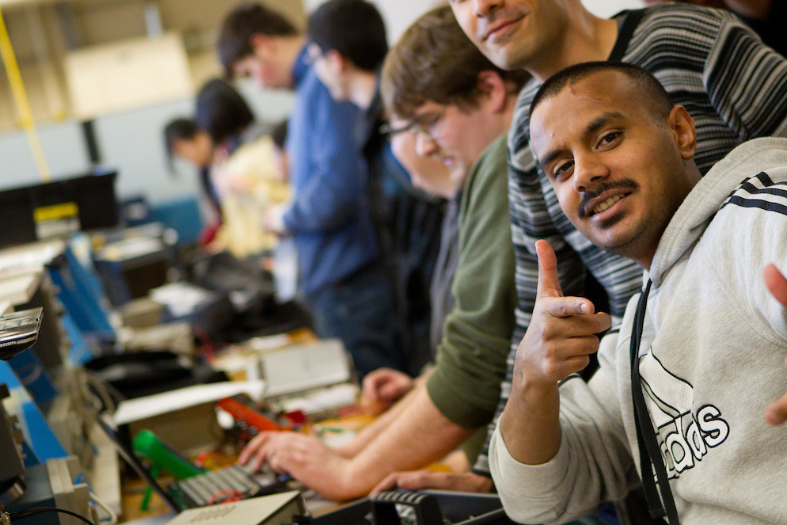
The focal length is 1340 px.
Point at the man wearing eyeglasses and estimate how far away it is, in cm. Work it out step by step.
Pixel: (481, 280)
Opposite edges: (401, 485), (447, 6)
Apparent size = √((447 - 401)² + (485 - 6)²) = 481 px
Actual size ≈ 76.1 cm
Depth = focal length × actual size / apparent size = 1340 × 76.1 / 481 = 212.0 cm
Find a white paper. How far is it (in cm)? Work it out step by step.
Pixel: (183, 399)
Opposite edges: (112, 416), (263, 383)
Apparent size = √((263 - 112)² + (416 - 383)²) = 155 px
Actual size ≈ 28.0 cm
Depth = focal length × actual size / apparent size = 1340 × 28.0 / 155 = 242.1 cm
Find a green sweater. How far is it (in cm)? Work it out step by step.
Pixel: (477, 300)
Opposite edges: (466, 425), (503, 135)
Apparent size = √((503 - 466)² + (425 - 135)²) = 292 px
Actual size ≈ 45.5 cm
Depth = focal length × actual size / apparent size = 1340 × 45.5 / 292 = 208.8 cm
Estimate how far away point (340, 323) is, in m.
3.40
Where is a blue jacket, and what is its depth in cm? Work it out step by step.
Pixel: (325, 185)
Opposite edges: (305, 50), (335, 282)
Apparent size = √((335 - 305)² + (282 - 50)²) = 234 px
Actual size ≈ 60.2 cm
Depth = focal length × actual size / apparent size = 1340 × 60.2 / 234 = 344.7 cm
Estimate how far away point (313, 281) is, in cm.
347.6
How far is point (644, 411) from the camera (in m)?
1.65
